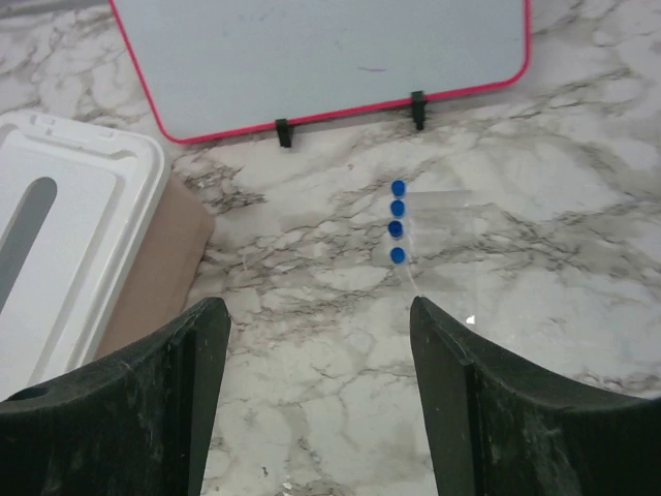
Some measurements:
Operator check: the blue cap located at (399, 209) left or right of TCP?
right
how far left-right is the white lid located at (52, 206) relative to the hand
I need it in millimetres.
237 to the left
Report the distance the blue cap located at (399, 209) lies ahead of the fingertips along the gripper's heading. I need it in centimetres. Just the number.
19.5
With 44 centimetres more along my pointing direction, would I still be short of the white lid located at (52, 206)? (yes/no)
No
